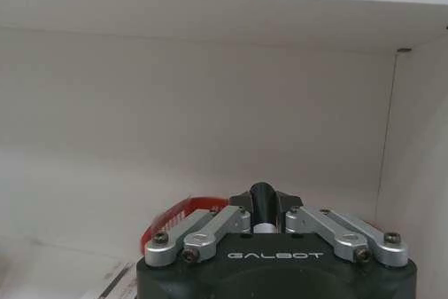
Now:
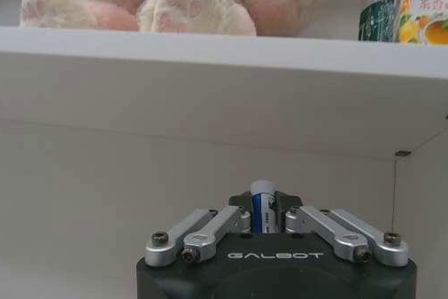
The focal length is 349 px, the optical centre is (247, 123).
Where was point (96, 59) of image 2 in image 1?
out of view
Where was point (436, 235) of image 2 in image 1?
[425, 120]
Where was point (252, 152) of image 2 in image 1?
[268, 51]
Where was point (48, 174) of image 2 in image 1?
[81, 79]
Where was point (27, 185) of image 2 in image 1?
[65, 90]
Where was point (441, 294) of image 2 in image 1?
[424, 162]
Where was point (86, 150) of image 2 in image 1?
[113, 56]
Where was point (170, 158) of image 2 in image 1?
[193, 60]
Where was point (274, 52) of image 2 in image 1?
out of view
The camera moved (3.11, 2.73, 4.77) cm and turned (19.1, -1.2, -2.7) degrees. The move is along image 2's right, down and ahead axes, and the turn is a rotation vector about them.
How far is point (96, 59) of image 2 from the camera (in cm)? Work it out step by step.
In image 1: out of view, so can't triangulate
Depth by eye ≈ 20.7 cm
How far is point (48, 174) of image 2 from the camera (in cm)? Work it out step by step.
In image 1: (81, 79)
Lens distortion: small
With the camera's turn undone = (81, 79) rotated by (-19.1, 1.2, 2.7) degrees = (88, 189)
Disparity in x = 88 - 48 = 40 px
Pixels from centre = 88 - 247 = -159 px
Depth = (focal length * move right - pixels from centre * move ahead) / disparity = (349 * 3.11 - (-159) * 4.77) / 40 = (1085.39 - (-758.43)) / 40 = 1843.82 / 40 = 46.1 cm
